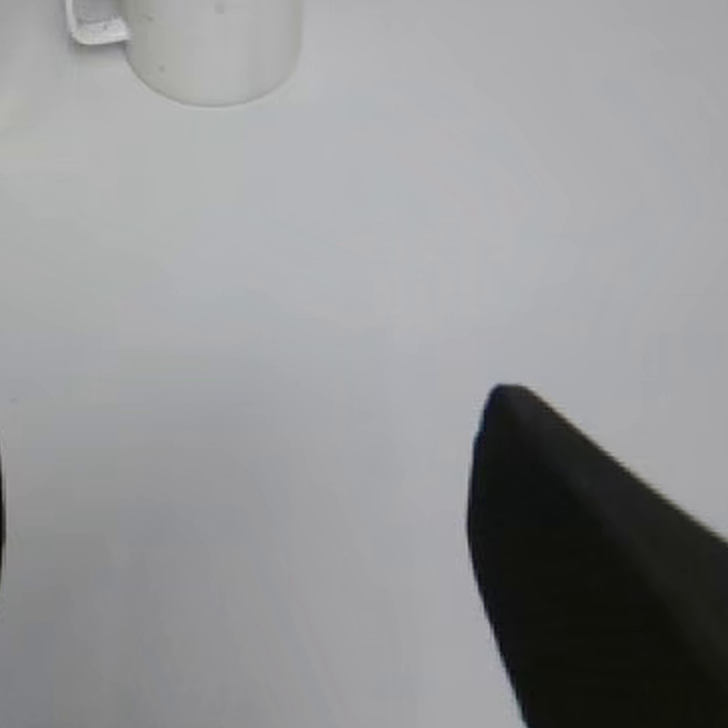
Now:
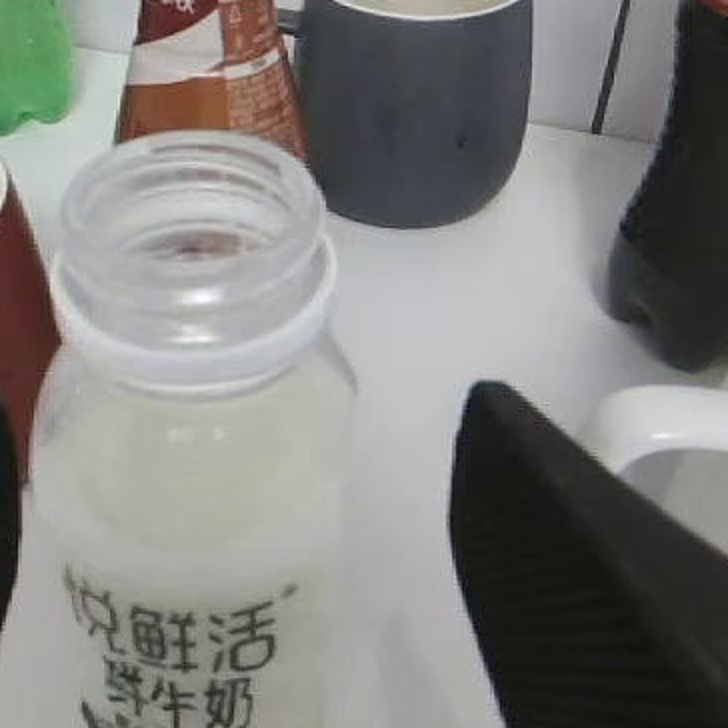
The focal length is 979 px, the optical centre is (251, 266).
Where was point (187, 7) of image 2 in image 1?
out of view
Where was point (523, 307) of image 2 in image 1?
out of view
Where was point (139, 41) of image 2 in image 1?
out of view
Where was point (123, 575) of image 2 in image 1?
out of view
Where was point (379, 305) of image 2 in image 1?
out of view
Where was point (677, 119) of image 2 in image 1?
out of view
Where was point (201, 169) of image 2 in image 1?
out of view
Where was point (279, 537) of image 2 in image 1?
out of view
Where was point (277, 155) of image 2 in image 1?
out of view
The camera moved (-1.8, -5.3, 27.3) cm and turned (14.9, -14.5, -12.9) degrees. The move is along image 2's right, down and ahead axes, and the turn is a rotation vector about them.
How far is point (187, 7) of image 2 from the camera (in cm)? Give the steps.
Match in image 1: out of view, so can't triangulate
Depth ≈ 23.2 cm
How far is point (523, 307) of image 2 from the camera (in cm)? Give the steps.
Match in image 1: out of view, so can't triangulate
Depth ≈ 32.6 cm
